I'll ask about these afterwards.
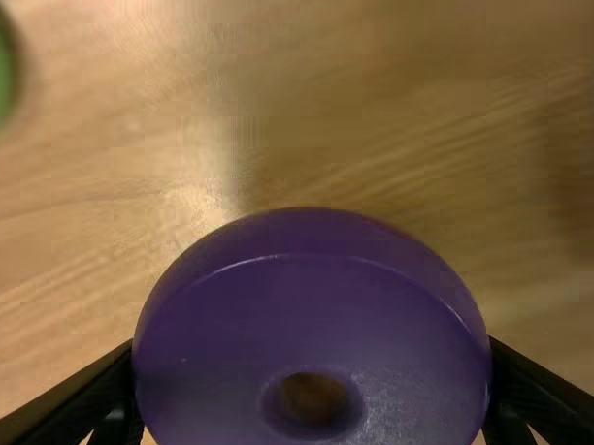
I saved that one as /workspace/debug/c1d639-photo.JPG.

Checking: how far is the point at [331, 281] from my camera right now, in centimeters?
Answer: 6.8
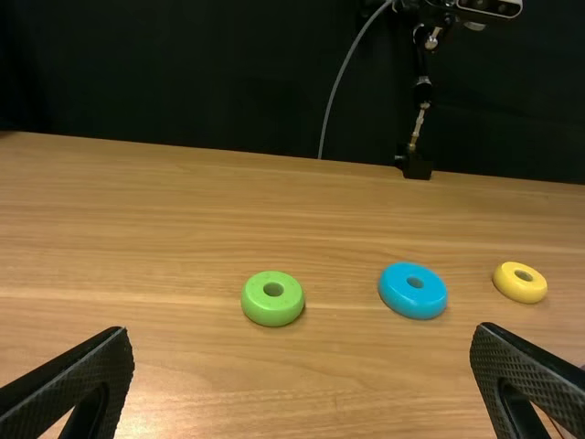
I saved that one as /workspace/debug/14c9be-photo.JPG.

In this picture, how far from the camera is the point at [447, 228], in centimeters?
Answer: 46.7
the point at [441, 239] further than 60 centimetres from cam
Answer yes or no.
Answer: No
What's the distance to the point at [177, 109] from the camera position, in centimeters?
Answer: 66.6
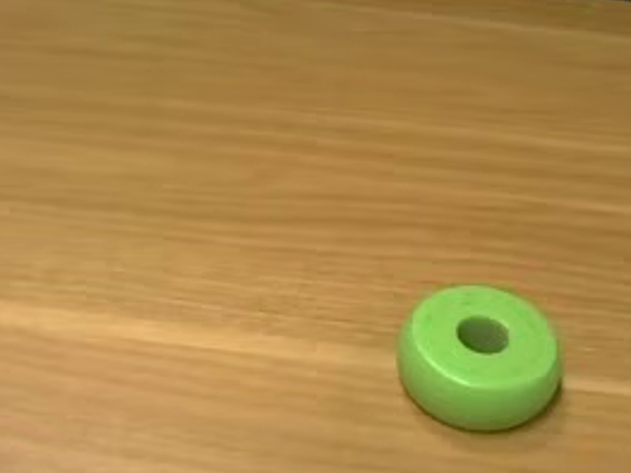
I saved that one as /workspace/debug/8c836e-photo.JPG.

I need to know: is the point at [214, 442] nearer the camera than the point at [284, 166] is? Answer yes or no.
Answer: Yes
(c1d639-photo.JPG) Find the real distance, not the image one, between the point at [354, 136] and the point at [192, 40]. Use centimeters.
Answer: 6.0
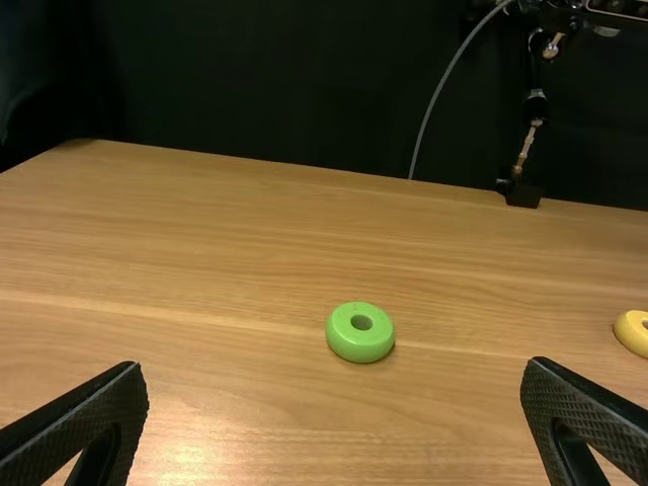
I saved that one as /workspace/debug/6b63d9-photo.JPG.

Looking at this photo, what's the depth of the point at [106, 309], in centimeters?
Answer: 30.4
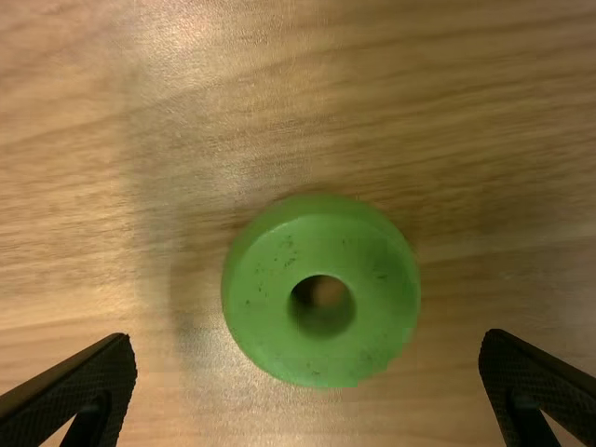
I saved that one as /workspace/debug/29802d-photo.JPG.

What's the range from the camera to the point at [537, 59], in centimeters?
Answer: 9.4
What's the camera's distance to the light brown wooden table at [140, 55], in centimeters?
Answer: 9.5
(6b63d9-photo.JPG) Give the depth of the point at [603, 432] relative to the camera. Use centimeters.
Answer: 6.0
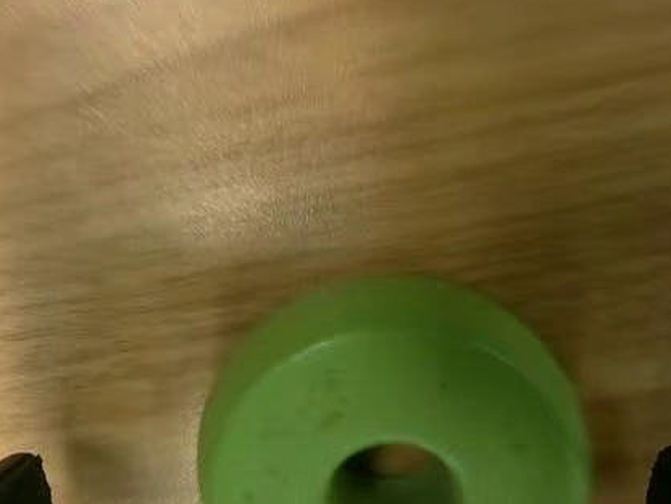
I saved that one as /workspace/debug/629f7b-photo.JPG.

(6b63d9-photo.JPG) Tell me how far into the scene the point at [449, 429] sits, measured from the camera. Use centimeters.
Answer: 25.2
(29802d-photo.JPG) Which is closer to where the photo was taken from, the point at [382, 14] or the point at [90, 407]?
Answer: point at [90, 407]
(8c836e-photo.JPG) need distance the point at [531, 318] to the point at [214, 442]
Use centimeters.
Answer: 10.8
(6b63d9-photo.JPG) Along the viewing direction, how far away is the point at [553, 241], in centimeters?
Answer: 49.5
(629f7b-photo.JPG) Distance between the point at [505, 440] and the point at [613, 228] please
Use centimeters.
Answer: 3.5
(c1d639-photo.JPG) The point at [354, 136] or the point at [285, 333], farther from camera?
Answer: point at [354, 136]
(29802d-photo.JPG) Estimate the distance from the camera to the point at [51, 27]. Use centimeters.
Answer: 9.4
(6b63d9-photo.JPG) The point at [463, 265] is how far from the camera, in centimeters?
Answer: 42.2
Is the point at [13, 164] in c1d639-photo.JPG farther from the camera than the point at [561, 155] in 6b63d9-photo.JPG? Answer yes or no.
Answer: No
